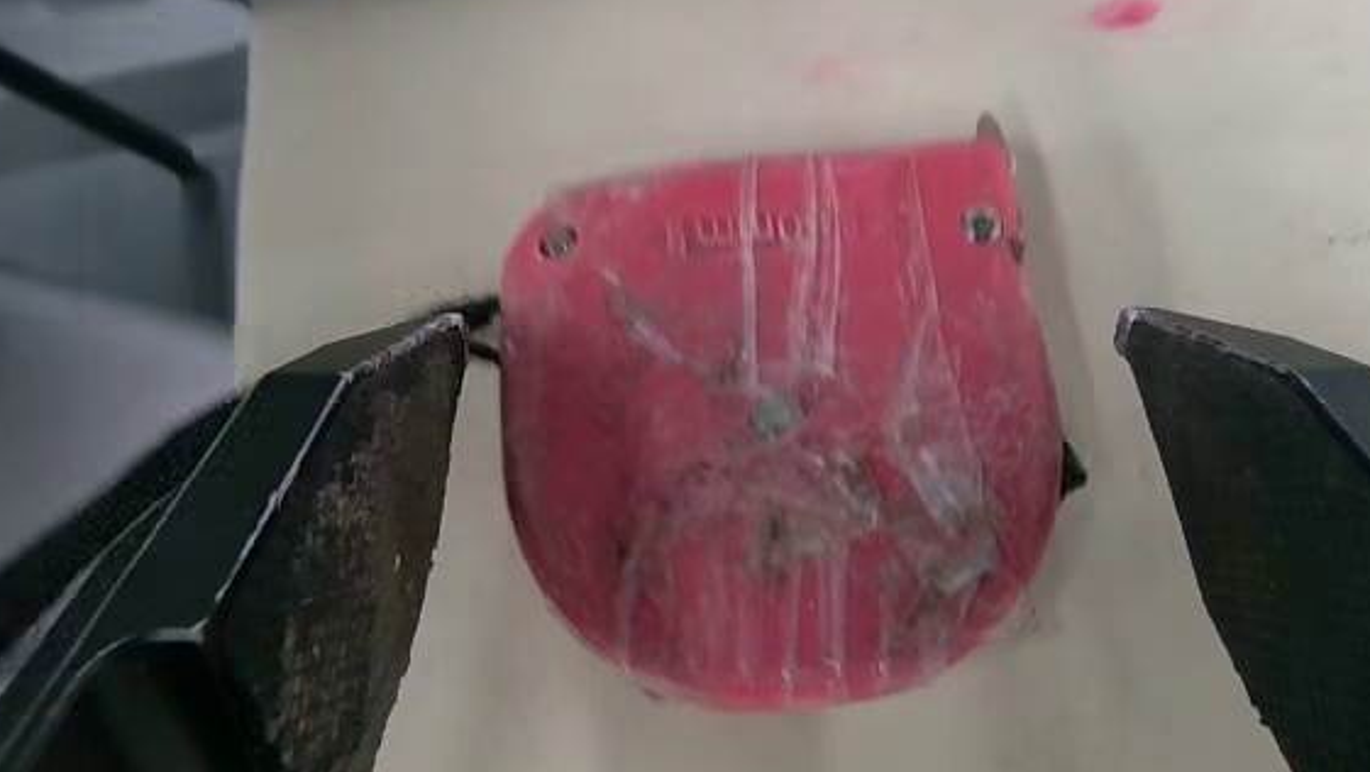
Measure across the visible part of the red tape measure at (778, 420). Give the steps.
Physical size ≈ 5.6 cm
Edge pixels: (749, 159), (810, 706)
Size in pixels = √((810 − 749)² + (706 − 159)²) = 550 px
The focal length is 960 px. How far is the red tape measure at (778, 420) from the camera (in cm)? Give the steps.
Distance from the camera = focal length × physical size ÷ size in pixels = 960 × 5.6 ÷ 550 = 9.8 cm
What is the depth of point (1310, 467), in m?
0.069
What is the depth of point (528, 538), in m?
0.090
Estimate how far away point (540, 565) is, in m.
0.092
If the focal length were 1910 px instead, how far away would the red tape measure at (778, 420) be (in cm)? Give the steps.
Distance from the camera = focal length × physical size ÷ size in pixels = 1910 × 5.6 ÷ 550 = 19.4 cm
